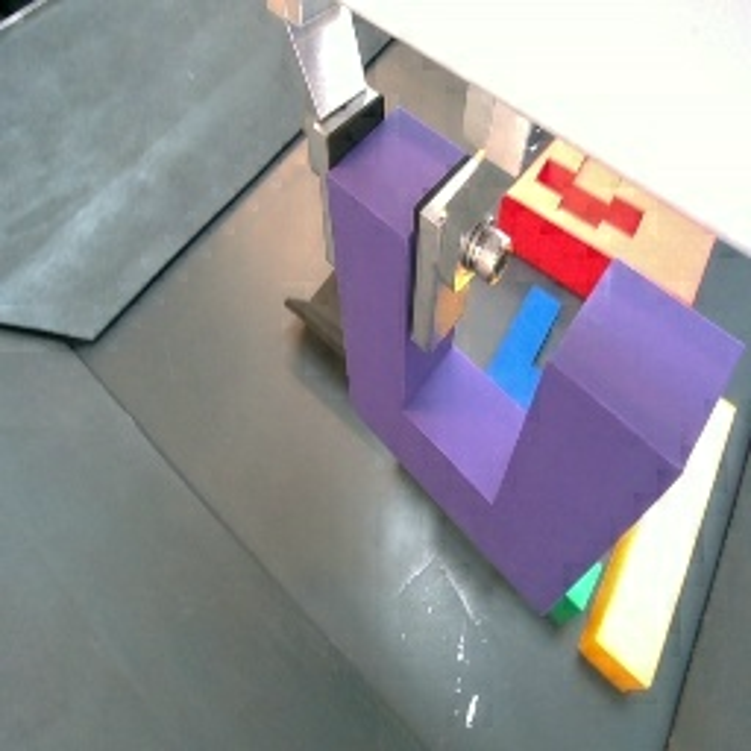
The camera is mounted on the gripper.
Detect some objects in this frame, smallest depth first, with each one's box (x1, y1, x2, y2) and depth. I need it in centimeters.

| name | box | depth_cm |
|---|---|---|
| yellow block | [581, 399, 736, 692] | 31.3 |
| green block | [549, 563, 604, 625] | 31.6 |
| blue block | [487, 287, 560, 408] | 40.7 |
| red wooden block | [499, 141, 713, 305] | 44.7 |

